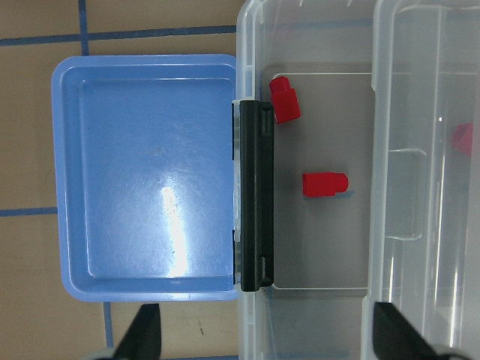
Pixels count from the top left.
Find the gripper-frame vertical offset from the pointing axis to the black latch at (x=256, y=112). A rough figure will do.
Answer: 10 centimetres up
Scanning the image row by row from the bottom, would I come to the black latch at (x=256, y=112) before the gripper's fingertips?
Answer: no
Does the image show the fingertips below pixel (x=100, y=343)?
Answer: no
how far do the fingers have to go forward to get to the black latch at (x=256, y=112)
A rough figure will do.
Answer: 17 centimetres
